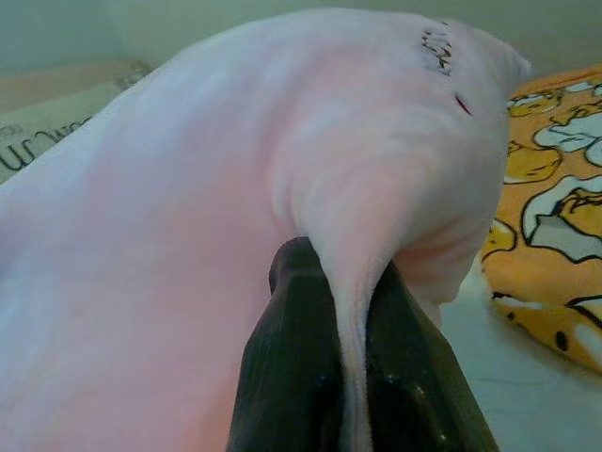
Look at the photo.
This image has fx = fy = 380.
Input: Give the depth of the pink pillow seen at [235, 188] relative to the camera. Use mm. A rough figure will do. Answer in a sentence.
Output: The pink pillow seen at [235, 188] is at a depth of 120 millimeters.
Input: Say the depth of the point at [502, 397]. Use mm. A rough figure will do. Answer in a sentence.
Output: Looking through the camera, the point at [502, 397] is about 302 millimeters away.
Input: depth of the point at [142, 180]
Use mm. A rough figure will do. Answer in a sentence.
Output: The camera sees the point at [142, 180] at a depth of 126 millimeters.
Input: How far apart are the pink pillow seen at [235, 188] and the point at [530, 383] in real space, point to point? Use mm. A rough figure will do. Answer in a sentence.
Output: From the pink pillow seen at [235, 188] to the point at [530, 383] it is 309 millimeters.
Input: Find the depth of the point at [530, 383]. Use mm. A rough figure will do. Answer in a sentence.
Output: The point at [530, 383] lies at roughly 304 millimeters from the camera.
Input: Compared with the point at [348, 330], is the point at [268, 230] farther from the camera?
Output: yes
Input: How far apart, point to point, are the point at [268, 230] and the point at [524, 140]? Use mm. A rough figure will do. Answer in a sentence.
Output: Measured point to point, the point at [268, 230] and the point at [524, 140] are 724 millimeters apart.
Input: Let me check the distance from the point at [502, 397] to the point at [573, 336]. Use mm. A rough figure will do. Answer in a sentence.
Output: The distance separating the point at [502, 397] and the point at [573, 336] is roughly 77 millimeters.
